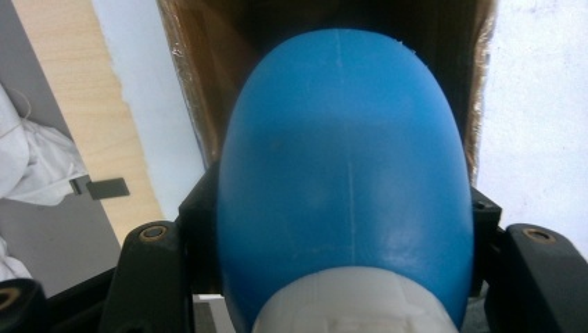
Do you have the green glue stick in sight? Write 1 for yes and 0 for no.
0
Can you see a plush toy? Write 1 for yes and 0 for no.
0
